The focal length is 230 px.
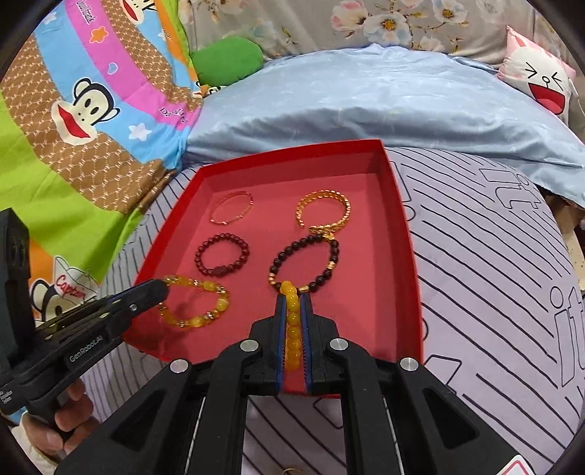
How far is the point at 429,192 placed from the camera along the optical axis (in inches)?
8.54

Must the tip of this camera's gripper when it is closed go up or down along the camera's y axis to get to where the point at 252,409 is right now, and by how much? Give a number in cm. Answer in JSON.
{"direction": "down", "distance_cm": 8.9}

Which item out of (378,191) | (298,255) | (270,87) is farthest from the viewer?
(270,87)

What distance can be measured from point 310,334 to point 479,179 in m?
0.291

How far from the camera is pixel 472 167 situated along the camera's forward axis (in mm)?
224

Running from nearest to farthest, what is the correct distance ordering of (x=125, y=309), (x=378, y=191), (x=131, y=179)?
(x=125, y=309)
(x=378, y=191)
(x=131, y=179)

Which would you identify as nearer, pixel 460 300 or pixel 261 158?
pixel 460 300

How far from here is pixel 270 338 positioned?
0.268ft

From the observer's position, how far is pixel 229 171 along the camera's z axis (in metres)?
0.284

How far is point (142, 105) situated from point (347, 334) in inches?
27.02

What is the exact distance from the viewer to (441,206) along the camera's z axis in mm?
202

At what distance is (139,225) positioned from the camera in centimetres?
34.4

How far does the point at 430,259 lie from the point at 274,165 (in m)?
0.207

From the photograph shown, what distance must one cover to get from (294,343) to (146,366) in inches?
7.26

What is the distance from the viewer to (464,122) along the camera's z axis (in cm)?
26.8

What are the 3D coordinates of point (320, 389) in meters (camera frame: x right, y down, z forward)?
(0.009, 0.046, 0.062)

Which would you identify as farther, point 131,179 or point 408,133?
point 131,179

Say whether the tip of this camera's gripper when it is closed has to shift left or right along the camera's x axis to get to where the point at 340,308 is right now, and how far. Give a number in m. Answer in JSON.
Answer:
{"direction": "right", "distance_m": 0.036}

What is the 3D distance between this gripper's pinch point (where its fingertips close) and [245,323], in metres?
0.077

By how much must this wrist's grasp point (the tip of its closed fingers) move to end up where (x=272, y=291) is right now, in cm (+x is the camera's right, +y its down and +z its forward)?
(-2.0, 0.4, 6.9)

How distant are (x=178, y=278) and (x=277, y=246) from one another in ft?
0.341

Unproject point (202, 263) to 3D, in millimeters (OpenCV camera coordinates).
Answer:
(-103, 19, 241)

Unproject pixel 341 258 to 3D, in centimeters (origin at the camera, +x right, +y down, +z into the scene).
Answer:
(4.2, 1.1, 19.9)

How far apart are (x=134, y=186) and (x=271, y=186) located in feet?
0.993

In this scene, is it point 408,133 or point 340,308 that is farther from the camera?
point 408,133

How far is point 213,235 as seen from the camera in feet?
0.864

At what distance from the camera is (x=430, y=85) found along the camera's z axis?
361mm
